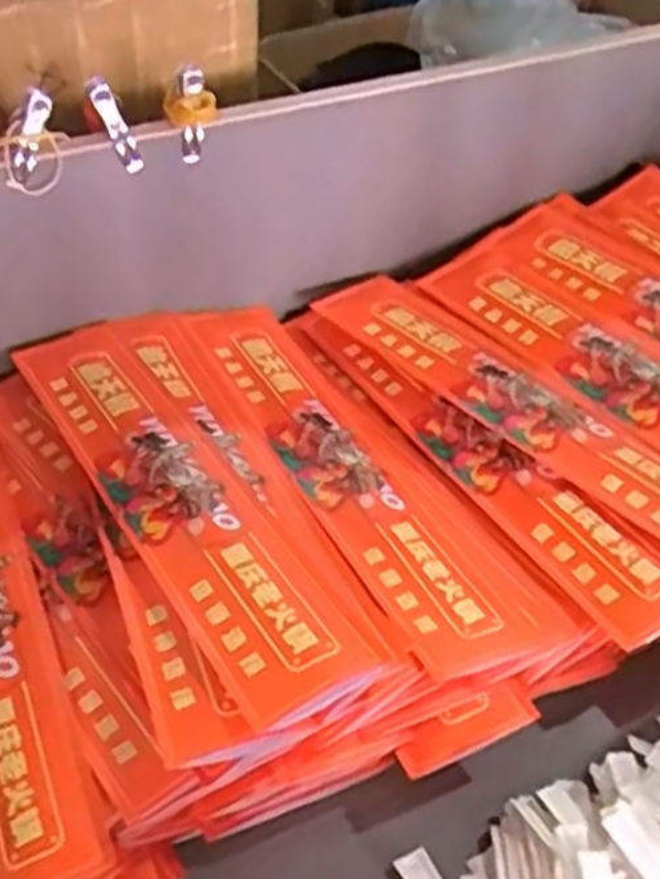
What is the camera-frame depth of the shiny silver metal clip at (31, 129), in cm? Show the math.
Opposite edges: (41, 88), (15, 179)
True size parallel to the image plane ≈ 5.7 cm
Size in pixels = sqrt((41 - 15)^2 + (179 - 88)^2) = 95 px
Focal length ≈ 940 px
Distance = focal length * true size / size in pixels = 940 * 5.7 / 95 = 56.4 cm
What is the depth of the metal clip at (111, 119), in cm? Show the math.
Opposite edges: (92, 78), (138, 172)
True size parallel to the image plane ≈ 6.5 cm
Size in pixels = sqrt((138 - 92)^2 + (172 - 78)^2) = 105 px
Distance = focal length * true size / size in pixels = 940 * 6.5 / 105 = 58.2 cm
